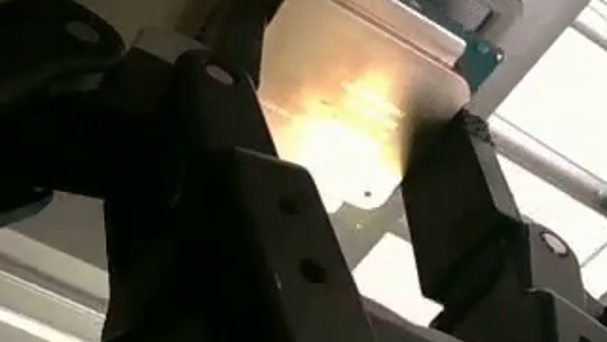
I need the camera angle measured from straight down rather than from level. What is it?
35°
